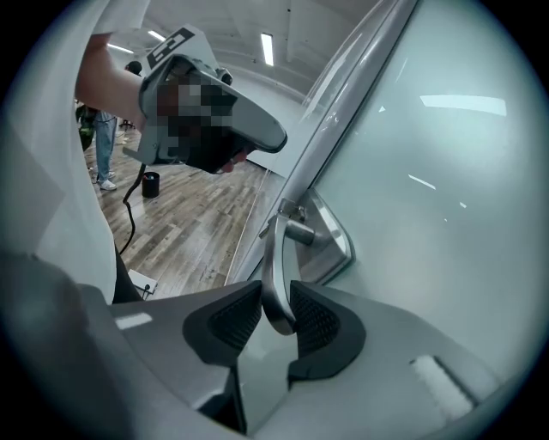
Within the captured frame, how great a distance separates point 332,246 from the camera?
131 mm

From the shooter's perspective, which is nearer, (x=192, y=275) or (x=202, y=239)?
(x=192, y=275)

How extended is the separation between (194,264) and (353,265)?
3.823 feet

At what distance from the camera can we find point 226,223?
1.50 m

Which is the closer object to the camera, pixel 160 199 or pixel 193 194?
pixel 160 199

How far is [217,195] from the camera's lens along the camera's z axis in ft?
5.96

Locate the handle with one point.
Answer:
(277, 257)

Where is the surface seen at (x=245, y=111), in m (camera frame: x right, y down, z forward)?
(-0.026, -0.089, 0.090)

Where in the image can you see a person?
(105,145)

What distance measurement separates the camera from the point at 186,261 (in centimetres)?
91.1

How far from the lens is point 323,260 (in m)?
0.13

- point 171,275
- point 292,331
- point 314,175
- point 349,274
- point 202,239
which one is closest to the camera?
point 292,331

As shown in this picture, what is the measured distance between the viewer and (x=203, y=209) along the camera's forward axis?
1.47 metres

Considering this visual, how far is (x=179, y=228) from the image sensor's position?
110.0 cm

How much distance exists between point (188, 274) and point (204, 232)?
1.569 ft

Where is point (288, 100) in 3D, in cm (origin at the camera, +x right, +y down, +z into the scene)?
(32.1, -307.4, 277.2)

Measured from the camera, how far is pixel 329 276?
0.13 meters

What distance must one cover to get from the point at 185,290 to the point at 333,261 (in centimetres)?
107.1

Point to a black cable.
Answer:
(133, 226)
